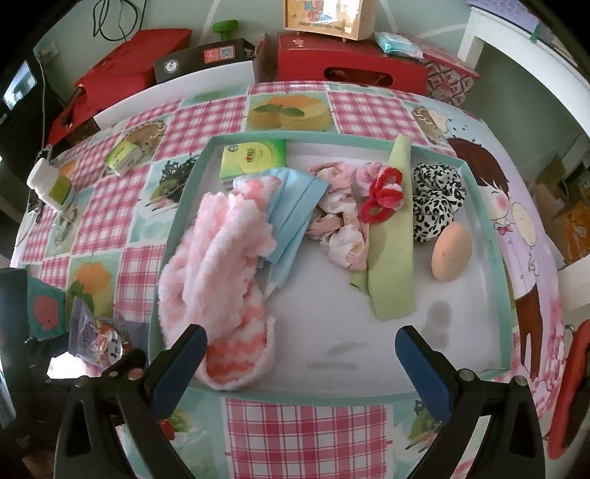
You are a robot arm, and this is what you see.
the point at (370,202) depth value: 163 millimeters
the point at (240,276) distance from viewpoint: 139 millimeters
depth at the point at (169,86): 284 millimeters
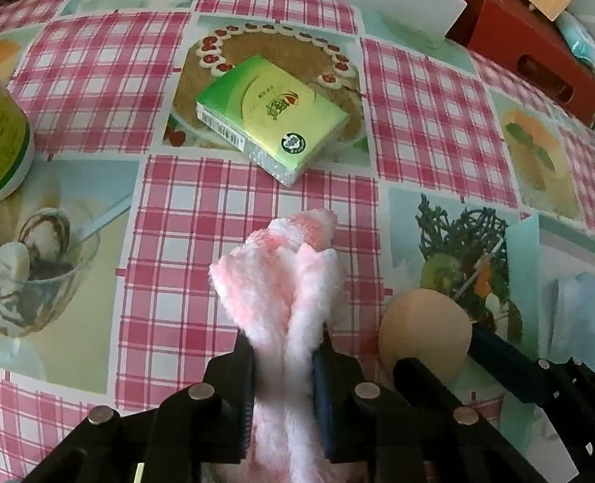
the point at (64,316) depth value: 117 millimeters
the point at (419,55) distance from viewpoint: 217 millimeters
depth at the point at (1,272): 113 millimeters
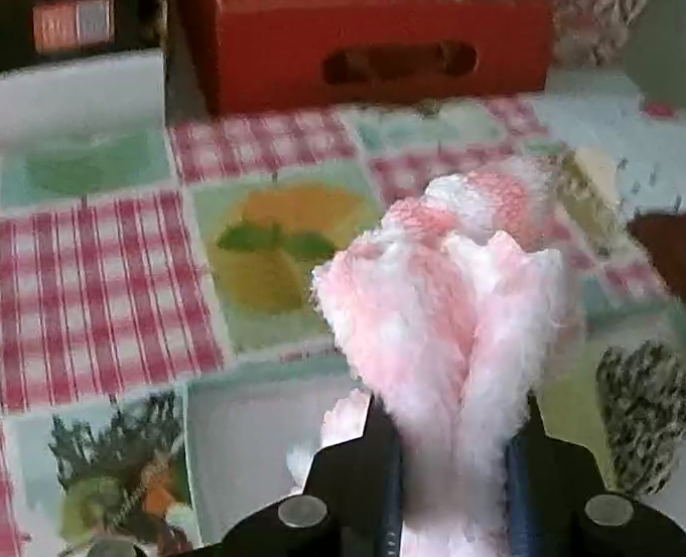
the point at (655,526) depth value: 70 millimeters
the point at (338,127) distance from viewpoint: 421 millimeters
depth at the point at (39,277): 316 millimeters
